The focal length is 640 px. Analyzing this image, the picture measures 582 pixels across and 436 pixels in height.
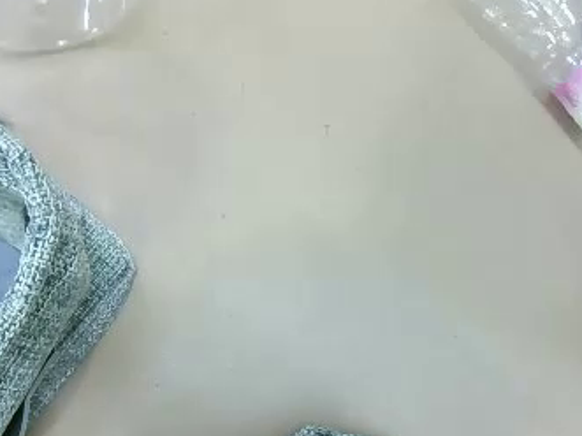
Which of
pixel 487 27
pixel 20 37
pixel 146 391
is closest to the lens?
pixel 146 391

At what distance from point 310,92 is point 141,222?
100 mm

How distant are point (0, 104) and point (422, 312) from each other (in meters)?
0.218

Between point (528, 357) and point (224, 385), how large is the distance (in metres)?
0.143

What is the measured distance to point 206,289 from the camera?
267 millimetres

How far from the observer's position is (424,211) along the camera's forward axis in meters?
0.291

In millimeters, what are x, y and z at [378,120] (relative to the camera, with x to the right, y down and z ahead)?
(42, -47, 300)

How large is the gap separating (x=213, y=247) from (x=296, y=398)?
0.242 ft

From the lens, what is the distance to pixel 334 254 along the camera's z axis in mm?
279

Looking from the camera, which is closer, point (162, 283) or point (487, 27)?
point (162, 283)

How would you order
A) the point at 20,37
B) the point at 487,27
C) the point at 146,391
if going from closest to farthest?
the point at 146,391
the point at 20,37
the point at 487,27

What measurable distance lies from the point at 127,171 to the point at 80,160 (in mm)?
22

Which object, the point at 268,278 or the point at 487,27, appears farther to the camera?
the point at 487,27

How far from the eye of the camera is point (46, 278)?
0.523ft

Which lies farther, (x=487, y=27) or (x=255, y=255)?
(x=487, y=27)

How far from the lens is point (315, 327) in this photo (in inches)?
10.62

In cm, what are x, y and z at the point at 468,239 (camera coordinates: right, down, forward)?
(8.3, 0.9, 29.1)

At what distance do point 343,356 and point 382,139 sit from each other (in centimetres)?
10.3

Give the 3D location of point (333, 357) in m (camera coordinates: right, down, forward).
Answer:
(0.018, 0.060, 0.267)

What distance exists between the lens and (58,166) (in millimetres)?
271

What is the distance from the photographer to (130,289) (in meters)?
0.262

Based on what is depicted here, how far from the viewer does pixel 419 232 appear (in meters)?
0.288

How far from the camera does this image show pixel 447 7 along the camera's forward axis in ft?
1.068
